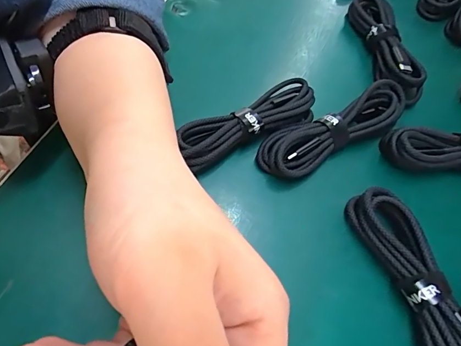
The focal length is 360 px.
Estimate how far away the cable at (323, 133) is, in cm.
25.0
